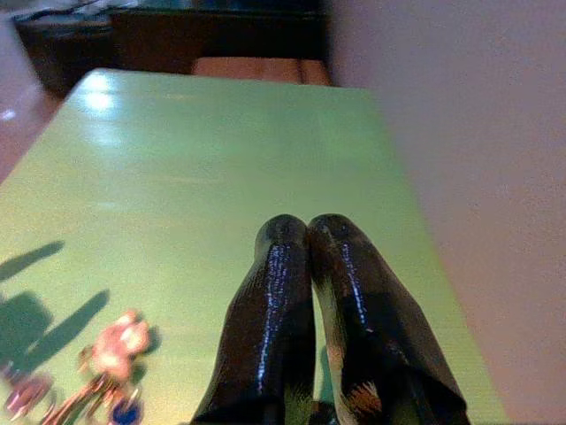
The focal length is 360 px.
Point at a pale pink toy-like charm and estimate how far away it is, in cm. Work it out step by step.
Pixel: (125, 338)
Endpoints: (105, 372), (137, 318)
Apparent size = √((137 - 105)² + (372 - 318)²) = 63 px
True size ≈ 4.3 cm
Distance from the camera = focal length · true size / apparent size = 360 · 4.3 / 63 = 24.6 cm
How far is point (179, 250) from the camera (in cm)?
32.5
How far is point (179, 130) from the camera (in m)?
0.46
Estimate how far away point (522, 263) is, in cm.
23.8
